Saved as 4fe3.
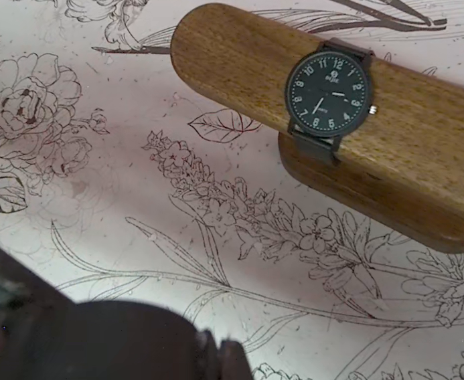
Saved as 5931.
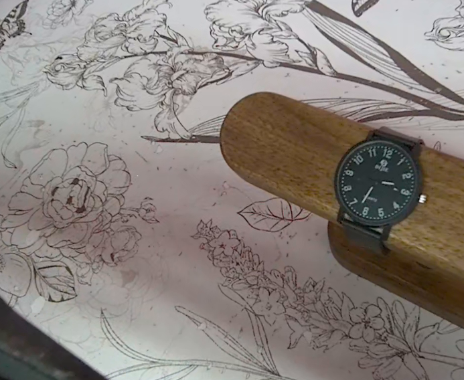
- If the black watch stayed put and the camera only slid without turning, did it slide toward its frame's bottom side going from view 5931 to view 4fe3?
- Yes.
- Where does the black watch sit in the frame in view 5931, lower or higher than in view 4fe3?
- Lower.
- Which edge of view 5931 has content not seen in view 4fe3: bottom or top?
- Top.
